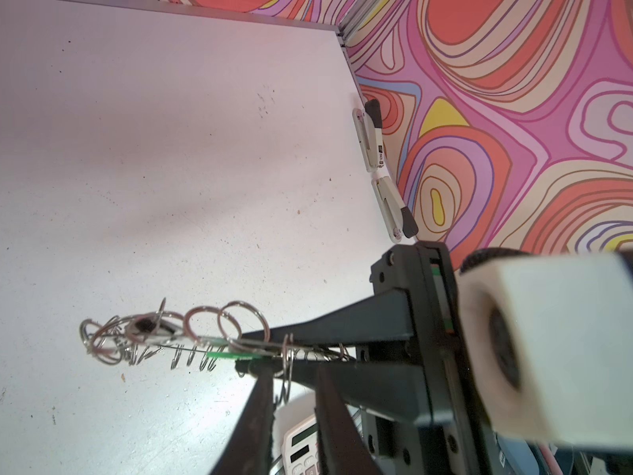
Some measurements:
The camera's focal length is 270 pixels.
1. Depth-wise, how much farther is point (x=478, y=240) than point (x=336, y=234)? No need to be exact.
~12cm
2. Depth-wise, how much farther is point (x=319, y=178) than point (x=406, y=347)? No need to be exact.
~44cm
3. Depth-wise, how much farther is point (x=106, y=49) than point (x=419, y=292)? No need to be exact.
~24cm
